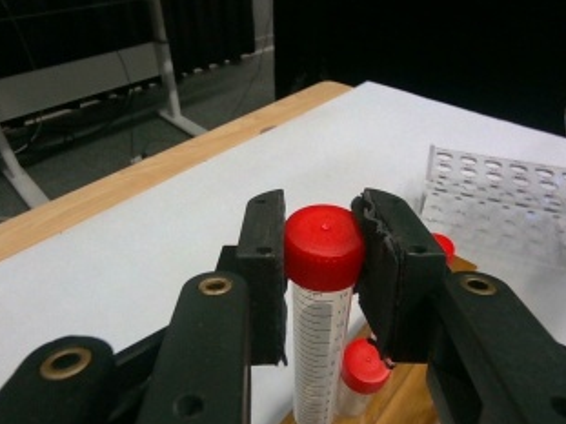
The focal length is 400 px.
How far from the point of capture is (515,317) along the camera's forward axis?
62mm

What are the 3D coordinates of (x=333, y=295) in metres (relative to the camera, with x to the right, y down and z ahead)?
(0.012, 0.019, 0.090)

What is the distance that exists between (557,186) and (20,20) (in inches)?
80.03

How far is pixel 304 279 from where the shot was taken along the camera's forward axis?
0.288 ft

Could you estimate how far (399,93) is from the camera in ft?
2.379

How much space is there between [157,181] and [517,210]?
0.431 metres

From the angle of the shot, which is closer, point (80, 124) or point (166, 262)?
point (166, 262)

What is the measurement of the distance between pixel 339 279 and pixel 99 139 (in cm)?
209.6

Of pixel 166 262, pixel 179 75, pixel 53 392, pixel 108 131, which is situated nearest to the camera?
pixel 53 392

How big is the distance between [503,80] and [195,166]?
96.1 cm

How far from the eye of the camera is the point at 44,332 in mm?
333

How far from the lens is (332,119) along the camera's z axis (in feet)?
2.121

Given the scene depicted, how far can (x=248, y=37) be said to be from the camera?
8.817ft

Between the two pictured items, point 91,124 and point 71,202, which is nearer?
point 71,202

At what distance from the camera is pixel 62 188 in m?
1.626

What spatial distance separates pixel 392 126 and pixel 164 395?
0.624 m

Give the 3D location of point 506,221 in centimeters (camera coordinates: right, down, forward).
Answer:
(21.2, 0.9, 37.0)

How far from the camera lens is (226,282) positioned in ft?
0.235

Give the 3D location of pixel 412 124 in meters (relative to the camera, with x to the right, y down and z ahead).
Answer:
(0.206, -0.139, 0.628)

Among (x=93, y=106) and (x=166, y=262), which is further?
(x=93, y=106)

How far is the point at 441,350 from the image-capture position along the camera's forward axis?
2.86 inches

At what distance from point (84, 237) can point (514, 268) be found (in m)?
0.443

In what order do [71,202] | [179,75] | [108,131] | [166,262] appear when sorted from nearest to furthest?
[166,262] → [71,202] → [108,131] → [179,75]
